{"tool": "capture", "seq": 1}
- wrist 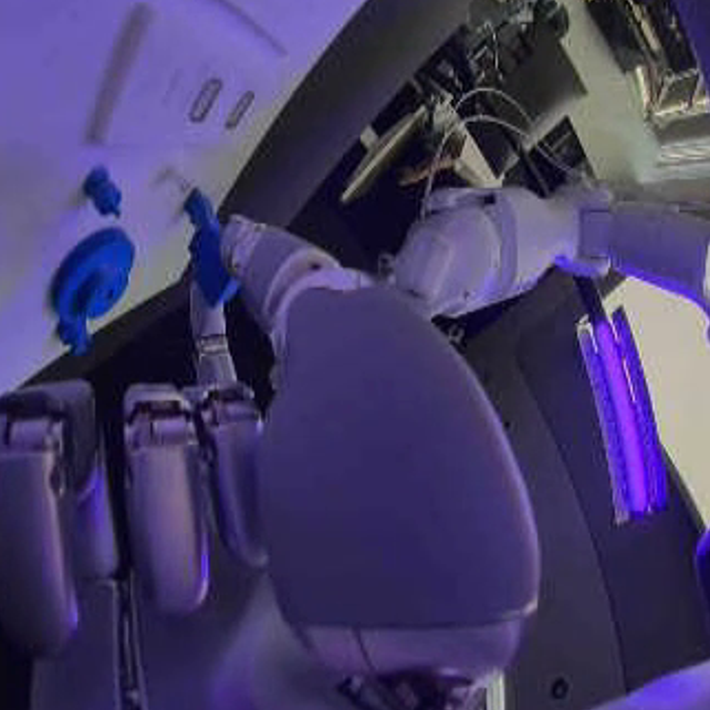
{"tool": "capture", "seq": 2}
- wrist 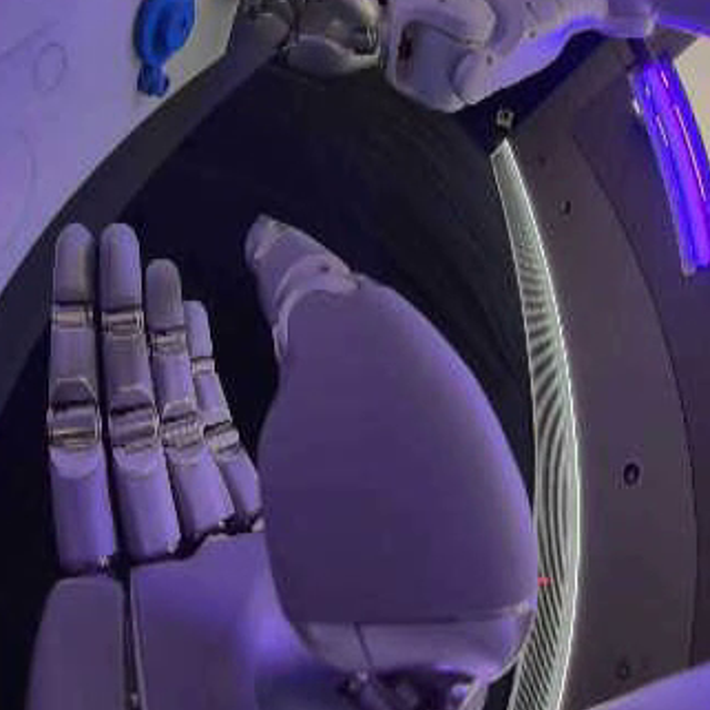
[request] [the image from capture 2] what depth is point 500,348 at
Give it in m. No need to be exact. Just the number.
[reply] 1.41
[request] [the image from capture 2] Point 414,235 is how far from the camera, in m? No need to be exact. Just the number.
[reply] 1.23
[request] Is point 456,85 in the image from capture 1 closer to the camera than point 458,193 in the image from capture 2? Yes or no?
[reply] yes
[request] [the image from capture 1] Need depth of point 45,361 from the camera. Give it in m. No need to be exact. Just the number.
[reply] 0.14
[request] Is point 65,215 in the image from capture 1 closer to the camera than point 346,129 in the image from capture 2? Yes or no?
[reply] yes
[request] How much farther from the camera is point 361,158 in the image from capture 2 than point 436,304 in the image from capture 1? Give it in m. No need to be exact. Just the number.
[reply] 0.94
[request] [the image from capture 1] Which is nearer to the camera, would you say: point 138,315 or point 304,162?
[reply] point 138,315
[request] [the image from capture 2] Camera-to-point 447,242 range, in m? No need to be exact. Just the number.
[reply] 1.39
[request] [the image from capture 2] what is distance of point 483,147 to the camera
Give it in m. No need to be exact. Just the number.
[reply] 2.46
